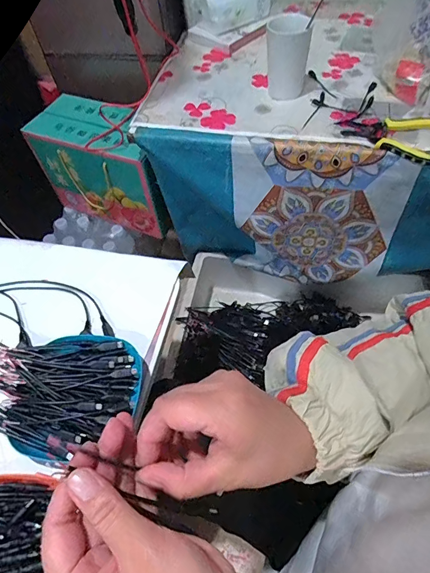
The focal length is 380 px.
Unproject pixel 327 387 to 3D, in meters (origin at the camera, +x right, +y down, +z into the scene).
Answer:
(0.082, 0.074, 0.279)

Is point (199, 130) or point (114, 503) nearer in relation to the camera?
point (114, 503)

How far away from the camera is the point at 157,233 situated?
0.944 m

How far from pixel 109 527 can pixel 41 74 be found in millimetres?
1083

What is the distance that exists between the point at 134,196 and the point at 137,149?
5.22 inches

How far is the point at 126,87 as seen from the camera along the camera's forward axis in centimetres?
90.0

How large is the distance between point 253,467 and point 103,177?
2.492ft

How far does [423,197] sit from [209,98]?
17.26 inches

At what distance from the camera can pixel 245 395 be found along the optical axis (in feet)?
0.793

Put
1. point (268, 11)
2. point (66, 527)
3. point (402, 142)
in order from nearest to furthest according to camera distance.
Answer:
point (66, 527), point (402, 142), point (268, 11)

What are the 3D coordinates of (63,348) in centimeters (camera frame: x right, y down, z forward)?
(-17.5, 7.2, 44.2)

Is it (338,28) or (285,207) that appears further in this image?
(338,28)

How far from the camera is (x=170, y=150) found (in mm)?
699

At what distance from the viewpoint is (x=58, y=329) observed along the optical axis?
1.633 ft

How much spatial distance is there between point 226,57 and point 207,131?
0.866 feet

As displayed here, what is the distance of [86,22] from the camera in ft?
2.717

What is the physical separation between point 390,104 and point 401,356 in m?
0.546

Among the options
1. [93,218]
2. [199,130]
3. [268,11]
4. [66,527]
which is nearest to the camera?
[66,527]

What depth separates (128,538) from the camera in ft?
0.661

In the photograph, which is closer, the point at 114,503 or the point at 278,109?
the point at 114,503

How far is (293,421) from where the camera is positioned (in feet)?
0.880

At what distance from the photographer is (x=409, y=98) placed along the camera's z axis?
664mm

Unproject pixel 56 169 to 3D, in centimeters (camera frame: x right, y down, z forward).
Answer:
(-37.7, -27.9, 90.6)
